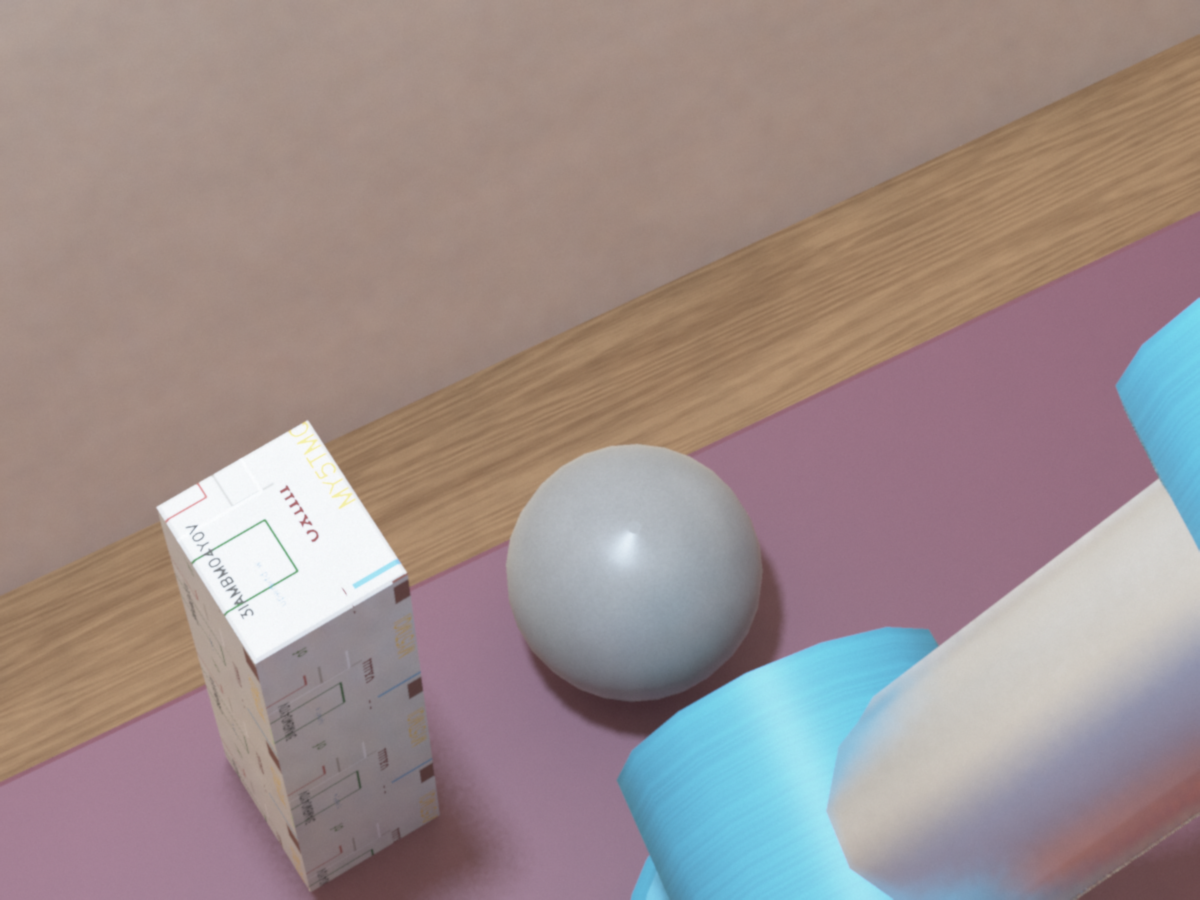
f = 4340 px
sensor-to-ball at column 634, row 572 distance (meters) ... 1.095
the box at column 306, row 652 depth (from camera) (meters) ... 0.973
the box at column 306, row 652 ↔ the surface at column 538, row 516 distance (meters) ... 0.151
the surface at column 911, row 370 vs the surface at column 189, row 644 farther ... surface at column 189, row 644
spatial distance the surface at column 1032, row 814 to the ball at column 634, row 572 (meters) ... 0.171
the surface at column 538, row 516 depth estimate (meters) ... 1.112
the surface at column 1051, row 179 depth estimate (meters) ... 1.999
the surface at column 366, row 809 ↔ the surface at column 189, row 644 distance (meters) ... 0.828
